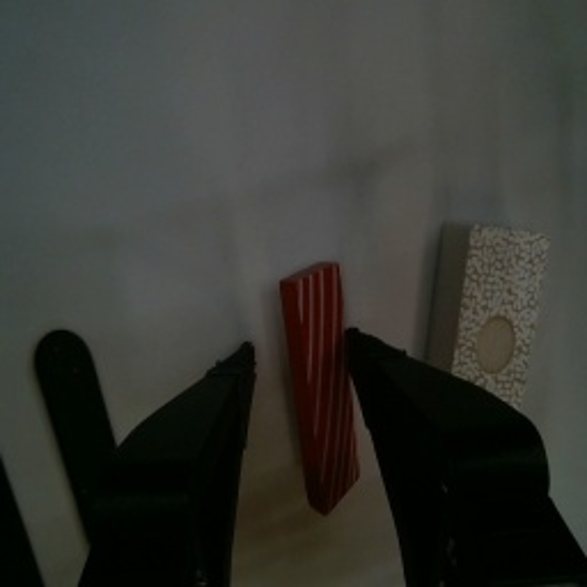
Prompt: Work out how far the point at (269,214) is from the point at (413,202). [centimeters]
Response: 6.2 centimeters

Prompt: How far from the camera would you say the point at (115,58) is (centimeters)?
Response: 12.9 centimeters

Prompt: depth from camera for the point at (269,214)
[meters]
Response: 0.146 meters

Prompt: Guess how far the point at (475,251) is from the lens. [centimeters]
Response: 14.1 centimeters

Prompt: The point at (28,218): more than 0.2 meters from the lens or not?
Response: Nope

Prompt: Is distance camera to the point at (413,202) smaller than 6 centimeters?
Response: Nope

